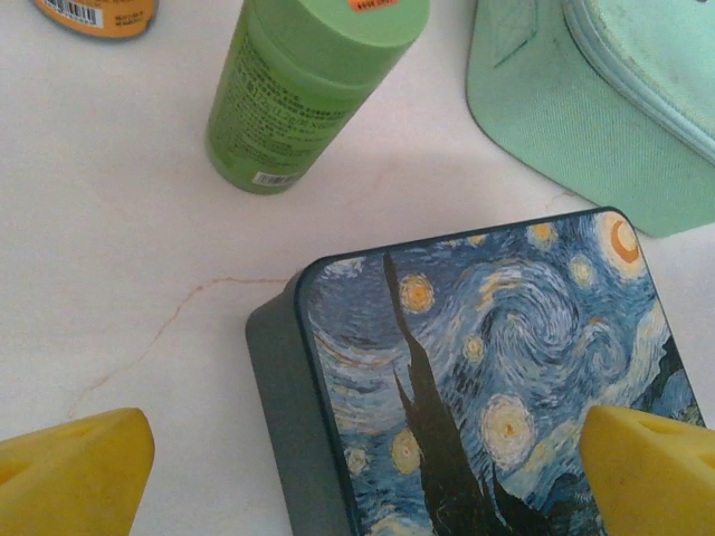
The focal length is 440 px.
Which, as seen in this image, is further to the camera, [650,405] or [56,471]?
[650,405]

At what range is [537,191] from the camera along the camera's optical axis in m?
0.295

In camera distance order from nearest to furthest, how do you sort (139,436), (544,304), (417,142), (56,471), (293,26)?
1. (56,471)
2. (139,436)
3. (293,26)
4. (544,304)
5. (417,142)

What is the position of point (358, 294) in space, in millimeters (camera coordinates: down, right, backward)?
(8, 0, -131)

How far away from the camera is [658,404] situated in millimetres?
183

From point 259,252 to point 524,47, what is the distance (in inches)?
7.24

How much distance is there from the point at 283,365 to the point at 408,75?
7.96 inches

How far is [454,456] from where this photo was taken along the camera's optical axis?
0.434 feet

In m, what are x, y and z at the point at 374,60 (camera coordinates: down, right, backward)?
(-0.058, 0.005, -0.122)

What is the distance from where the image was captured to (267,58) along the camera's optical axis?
12.7 centimetres

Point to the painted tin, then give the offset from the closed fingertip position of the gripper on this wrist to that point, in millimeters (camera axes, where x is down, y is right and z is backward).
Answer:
[482, 380], offset (2, 39, -50)

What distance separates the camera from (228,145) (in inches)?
6.91

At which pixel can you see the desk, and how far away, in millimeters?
(123, 246), 173 millimeters

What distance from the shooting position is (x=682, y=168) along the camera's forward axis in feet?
0.855

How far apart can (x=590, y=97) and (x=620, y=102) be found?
15 millimetres

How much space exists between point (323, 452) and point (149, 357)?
85 millimetres

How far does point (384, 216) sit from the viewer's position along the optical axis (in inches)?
9.19

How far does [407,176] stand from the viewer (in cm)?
24.7

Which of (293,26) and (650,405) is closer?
(293,26)
